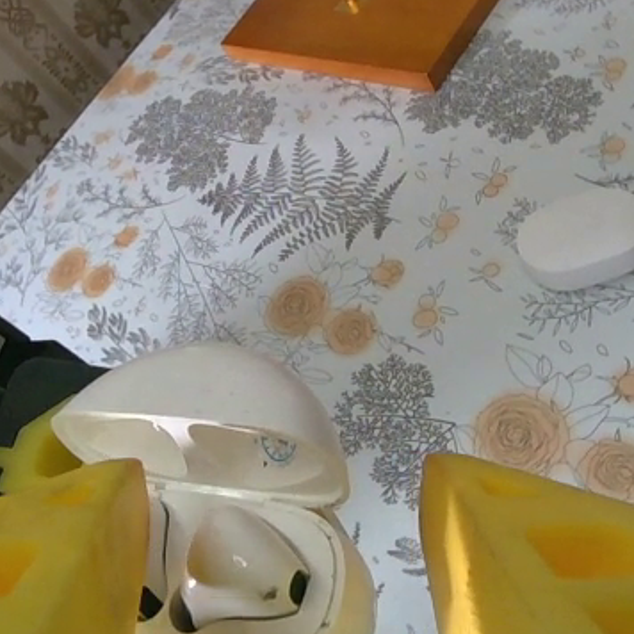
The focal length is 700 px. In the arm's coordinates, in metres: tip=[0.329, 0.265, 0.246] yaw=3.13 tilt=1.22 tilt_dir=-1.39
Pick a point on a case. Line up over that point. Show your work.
Case: at (218, 401)
Going straight down, the gripper lands at: (284, 490)
Gap right in the image ≈ -0.004 m
Gap up in the image ≈ 0.008 m
Image right, in the arm's axes = (cos(yaw), sin(yaw)) = (cos(3.13), sin(3.13)) = (-1.000, 0.012)
Image up, in the arm's axes = (-sin(yaw), cos(yaw)) = (-0.012, -1.000)
Move = gap right × image right + gap up × image up = -0.004 × (-1.000, 0.012) + 0.008 × (-0.012, -1.000) = (0.004, -0.008) m
Target = tip + move = (0.329, 0.265) + (0.004, -0.008) = (0.333, 0.257) m
Length of the move = √(0.004² + (-0.008)²) = 0.009 m
Lined up already (within 0.02 m)? 0.009 < 0.02, so yes
